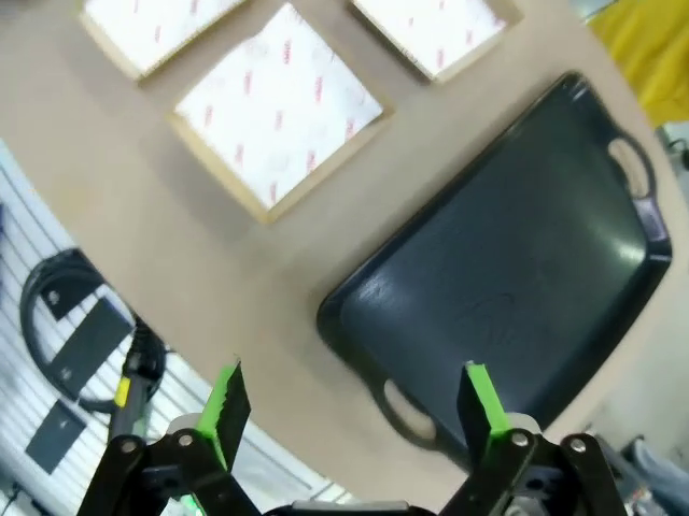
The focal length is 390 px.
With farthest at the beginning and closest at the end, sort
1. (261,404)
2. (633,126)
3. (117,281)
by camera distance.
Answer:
(633,126) > (261,404) > (117,281)

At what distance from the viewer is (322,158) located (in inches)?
12.86

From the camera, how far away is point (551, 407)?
38.5cm

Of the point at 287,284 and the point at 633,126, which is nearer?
the point at 287,284

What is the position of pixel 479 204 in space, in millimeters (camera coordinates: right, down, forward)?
(125, -59, 349)

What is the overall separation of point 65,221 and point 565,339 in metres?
0.531

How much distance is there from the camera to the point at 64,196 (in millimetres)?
291

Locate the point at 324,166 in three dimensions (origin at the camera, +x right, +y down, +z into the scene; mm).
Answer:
(-18, -87, 328)

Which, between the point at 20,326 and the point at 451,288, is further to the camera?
the point at 20,326

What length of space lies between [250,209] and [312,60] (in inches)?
5.47

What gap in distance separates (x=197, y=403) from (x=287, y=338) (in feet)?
0.772

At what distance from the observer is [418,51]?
0.324 metres

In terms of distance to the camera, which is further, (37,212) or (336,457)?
(37,212)

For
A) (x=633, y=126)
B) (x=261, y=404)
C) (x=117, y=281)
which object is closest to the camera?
(x=117, y=281)

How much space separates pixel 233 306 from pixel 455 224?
213 millimetres

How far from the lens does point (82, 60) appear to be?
0.904 ft

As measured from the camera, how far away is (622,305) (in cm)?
39.7

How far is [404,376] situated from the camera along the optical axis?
360 mm

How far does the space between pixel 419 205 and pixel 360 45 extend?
15.9 centimetres

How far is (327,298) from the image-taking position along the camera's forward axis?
0.312m

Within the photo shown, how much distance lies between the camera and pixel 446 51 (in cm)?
32.8

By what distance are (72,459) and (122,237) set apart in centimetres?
43.3

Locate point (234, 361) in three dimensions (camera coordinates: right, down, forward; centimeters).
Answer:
(-10.1, 8.5, 33.7)
